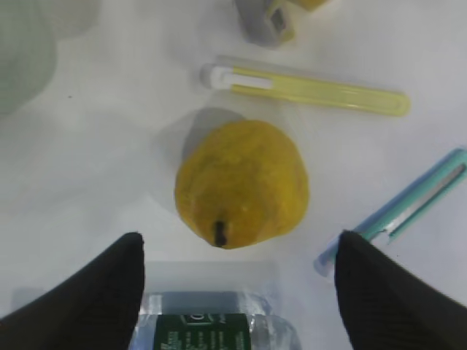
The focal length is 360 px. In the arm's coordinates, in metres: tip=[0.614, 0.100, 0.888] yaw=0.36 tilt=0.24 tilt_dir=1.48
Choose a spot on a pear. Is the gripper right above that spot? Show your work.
Pear: at (241, 184)
Spot straight below the gripper: (233, 232)
Gap right in the picture ≈ 0.005 m
Gap up in the picture ≈ 0.016 m
Picture right, in the arm's axes = (cos(yaw), sin(yaw)) = (cos(0.36), sin(0.36)) = (0.936, 0.352)
Picture up, in the arm's axes = (-sin(yaw), cos(yaw)) = (-0.352, 0.936)
Move = gap right · picture right + gap up · picture up = 0.005 · (0.936, 0.352) + 0.016 · (-0.352, 0.936) = (-0.001, 0.017) m
Target = tip + move = (0.614, 0.100) + (-0.001, 0.017) = (0.613, 0.117) m
Length of the move = √((-0.001)² + 0.017²) = 0.017 m
Lined up (within 0.02 m)? 0.017 < 0.02, so yes
